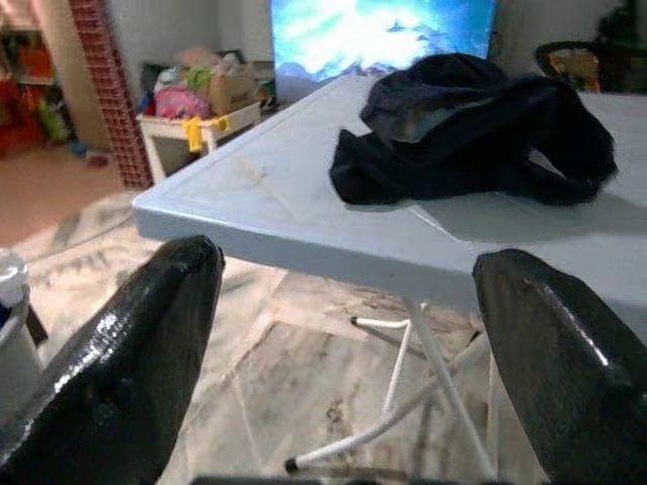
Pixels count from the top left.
### Looking at this photo, is the surface at <426, 162> farther from the camera than the surface at <175, 418>?
yes

### Looking at this photo, is the surface at <526, 198> farther from the camera than the surface at <289, 435>?
no

### Looking at this photo, is the surface at <343, 233> farther from the camera than the surface at <620, 345>?
yes

